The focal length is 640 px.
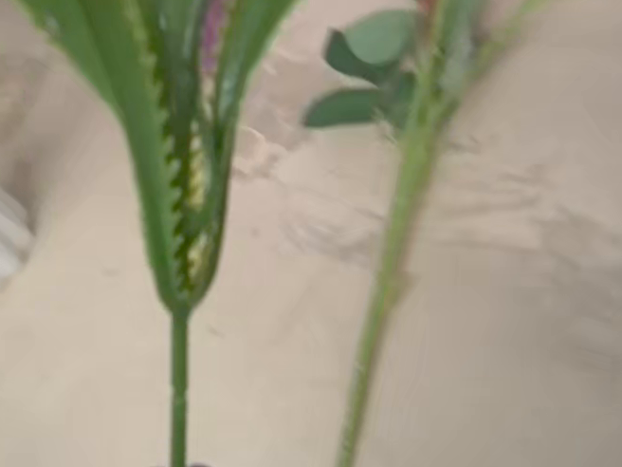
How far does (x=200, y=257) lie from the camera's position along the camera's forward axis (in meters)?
0.10

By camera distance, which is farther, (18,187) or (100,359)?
(18,187)

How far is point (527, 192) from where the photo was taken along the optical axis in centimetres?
29.7

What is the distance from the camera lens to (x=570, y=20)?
0.33m

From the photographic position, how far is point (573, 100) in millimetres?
311

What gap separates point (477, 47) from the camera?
1.102 feet

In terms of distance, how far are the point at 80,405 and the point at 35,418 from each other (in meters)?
0.03

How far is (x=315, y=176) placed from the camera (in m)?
0.33

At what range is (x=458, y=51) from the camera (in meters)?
0.32

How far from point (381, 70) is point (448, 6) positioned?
0.04 metres

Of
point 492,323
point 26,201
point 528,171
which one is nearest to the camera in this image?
point 492,323

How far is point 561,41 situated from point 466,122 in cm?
5.8

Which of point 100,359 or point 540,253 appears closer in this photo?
point 540,253

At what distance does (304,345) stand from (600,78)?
172 millimetres

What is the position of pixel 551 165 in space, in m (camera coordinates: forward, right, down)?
(0.300, 0.098, -0.029)

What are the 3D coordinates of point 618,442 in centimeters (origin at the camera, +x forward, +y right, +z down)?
(25.0, 9.8, 6.3)

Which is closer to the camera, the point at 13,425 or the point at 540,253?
the point at 540,253

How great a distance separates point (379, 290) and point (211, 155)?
205 millimetres

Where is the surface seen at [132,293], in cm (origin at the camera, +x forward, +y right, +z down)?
(33.0, -9.6, 2.9)

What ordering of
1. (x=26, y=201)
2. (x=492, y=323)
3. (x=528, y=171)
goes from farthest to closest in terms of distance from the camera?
(x=26, y=201)
(x=528, y=171)
(x=492, y=323)

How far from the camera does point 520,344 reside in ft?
0.89

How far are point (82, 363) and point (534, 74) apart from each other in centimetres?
25.6

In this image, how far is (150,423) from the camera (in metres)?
0.29
